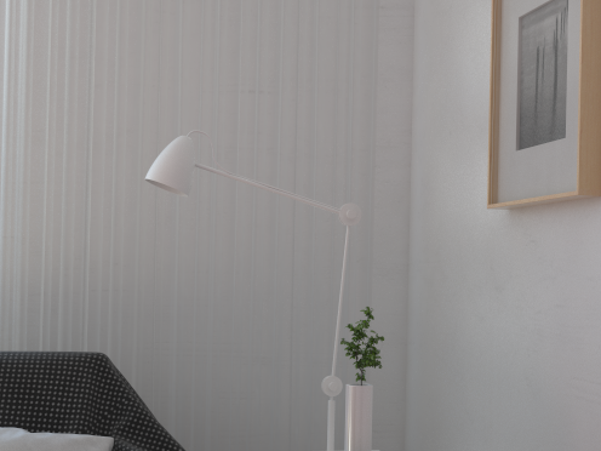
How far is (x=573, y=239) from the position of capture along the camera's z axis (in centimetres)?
208

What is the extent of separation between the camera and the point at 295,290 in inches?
115

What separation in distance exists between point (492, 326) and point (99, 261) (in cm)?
103

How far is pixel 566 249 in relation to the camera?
211cm

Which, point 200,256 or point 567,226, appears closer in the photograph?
point 567,226

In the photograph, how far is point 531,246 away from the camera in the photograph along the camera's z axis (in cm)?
227

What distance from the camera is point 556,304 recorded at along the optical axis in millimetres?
2142

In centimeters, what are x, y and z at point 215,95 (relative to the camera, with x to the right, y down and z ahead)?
(-23, -34, 287)

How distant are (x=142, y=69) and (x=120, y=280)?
557mm

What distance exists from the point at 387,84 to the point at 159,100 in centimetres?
66

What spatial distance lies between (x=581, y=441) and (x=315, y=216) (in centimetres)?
114

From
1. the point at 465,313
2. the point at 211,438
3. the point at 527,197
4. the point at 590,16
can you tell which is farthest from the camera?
the point at 211,438

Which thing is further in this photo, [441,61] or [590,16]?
[441,61]

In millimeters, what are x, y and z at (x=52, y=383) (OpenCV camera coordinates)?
(-573, 366, 2479)

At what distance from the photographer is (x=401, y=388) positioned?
3035 millimetres

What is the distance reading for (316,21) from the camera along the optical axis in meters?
2.95

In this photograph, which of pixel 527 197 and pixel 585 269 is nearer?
pixel 585 269

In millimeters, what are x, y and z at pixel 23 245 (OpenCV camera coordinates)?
(-709, 52, 2764)

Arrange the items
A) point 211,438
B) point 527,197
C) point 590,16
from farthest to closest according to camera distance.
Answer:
point 211,438, point 527,197, point 590,16

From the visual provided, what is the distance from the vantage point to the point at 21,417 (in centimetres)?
242

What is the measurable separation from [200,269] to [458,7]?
3.12ft

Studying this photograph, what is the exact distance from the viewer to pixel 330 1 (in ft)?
9.69

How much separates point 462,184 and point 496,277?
12.6 inches
